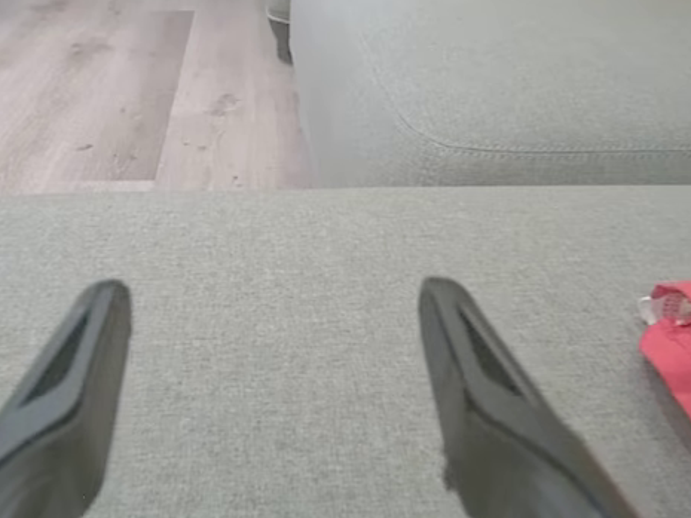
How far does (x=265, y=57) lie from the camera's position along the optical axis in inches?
73.56

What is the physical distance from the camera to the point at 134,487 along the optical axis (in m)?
0.232

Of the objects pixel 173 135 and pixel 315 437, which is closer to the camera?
pixel 315 437

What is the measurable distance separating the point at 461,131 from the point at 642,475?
1.345 feet

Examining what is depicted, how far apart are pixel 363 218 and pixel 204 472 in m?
0.198

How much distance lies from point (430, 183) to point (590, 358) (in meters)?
0.332

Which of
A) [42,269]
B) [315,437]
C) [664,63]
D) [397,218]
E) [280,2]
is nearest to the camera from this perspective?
[315,437]

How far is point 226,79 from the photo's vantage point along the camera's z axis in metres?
1.693

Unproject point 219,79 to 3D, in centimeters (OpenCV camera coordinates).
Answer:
(-30.0, -42.7, 169.0)

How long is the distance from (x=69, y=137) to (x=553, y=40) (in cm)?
98.3

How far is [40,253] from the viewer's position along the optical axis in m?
0.360

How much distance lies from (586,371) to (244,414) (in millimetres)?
132

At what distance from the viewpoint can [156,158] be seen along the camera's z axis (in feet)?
4.320

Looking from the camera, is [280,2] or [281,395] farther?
[280,2]

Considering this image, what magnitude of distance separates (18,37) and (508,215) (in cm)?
190.1

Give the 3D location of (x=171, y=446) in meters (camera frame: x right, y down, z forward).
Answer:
(-0.060, 0.065, 0.247)

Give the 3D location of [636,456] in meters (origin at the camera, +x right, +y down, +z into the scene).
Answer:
(0.097, 0.066, 0.254)

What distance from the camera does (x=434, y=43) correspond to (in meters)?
0.766

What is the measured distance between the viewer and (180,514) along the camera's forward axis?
0.737 ft

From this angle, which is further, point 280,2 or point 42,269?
point 280,2

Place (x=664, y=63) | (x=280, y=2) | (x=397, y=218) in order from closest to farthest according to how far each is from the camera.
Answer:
1. (x=397, y=218)
2. (x=664, y=63)
3. (x=280, y=2)

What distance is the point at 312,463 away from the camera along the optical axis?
245 mm

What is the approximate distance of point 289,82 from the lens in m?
1.696
